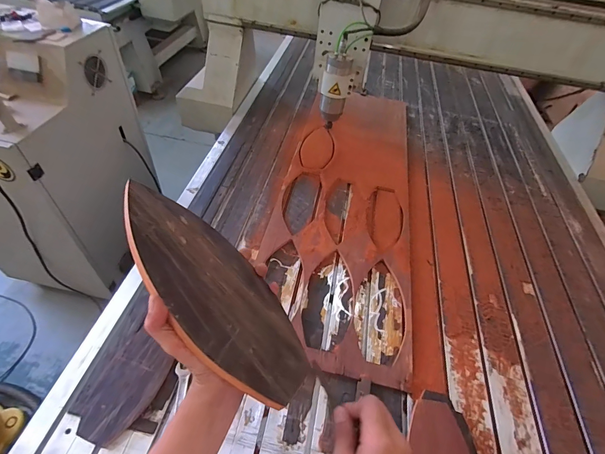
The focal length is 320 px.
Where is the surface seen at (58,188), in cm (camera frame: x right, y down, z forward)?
(-83.7, -13.1, 110.6)

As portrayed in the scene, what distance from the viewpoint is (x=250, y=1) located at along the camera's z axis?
1.264 meters

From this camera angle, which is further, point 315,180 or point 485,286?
point 315,180

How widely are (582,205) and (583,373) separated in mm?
716

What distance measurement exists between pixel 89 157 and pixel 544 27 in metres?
1.714

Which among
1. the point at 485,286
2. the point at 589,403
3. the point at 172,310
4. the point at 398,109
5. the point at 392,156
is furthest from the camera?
the point at 398,109

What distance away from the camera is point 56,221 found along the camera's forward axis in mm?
1187

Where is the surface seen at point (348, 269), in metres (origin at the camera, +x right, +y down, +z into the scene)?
(0.135, 0.123, 0.943)

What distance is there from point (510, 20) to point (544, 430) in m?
1.264

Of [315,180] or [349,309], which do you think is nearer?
[349,309]

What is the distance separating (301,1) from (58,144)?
1.008 meters

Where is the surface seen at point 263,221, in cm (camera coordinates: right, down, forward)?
(-12.8, -1.6, 104.4)

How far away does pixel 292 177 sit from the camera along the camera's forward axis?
3.904 feet

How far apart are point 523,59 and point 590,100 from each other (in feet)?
1.520

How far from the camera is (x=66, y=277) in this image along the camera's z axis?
1.399m

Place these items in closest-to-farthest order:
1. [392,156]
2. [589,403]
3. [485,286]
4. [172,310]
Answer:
1. [172,310]
2. [589,403]
3. [485,286]
4. [392,156]

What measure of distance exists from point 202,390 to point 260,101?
1473 mm

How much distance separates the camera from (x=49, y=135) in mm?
1016

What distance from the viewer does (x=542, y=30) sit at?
45.29 inches

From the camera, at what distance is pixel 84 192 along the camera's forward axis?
122.8cm

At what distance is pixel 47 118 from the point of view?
0.989 meters

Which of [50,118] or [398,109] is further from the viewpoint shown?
[398,109]

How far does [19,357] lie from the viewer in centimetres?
140.0
